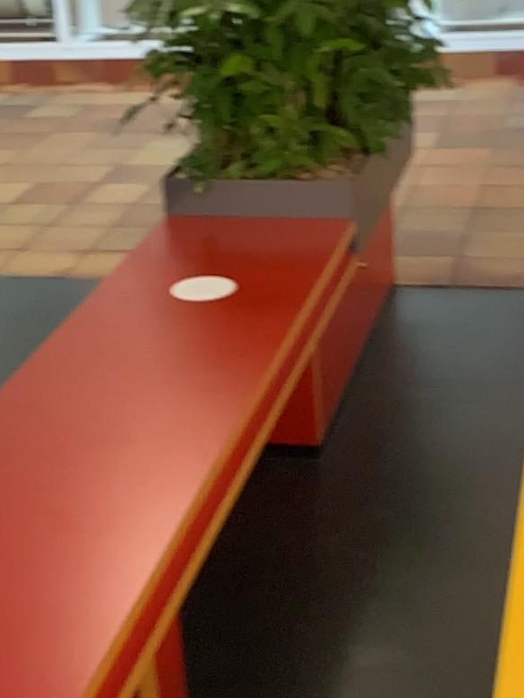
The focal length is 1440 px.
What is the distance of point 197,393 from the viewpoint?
2666mm

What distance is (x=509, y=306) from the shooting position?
4.04 m

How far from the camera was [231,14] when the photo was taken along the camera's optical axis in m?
3.53

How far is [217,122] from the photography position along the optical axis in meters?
3.61

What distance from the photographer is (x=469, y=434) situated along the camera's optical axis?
132 inches

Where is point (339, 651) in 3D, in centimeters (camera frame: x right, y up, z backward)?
(14, -55, -265)

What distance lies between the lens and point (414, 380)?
3.66 metres

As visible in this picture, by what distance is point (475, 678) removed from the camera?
2538mm

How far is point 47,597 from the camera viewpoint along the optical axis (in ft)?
6.82

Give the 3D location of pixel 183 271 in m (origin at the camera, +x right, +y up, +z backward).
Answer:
(-0.18, 0.18, -3.25)

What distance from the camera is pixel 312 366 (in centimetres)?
317
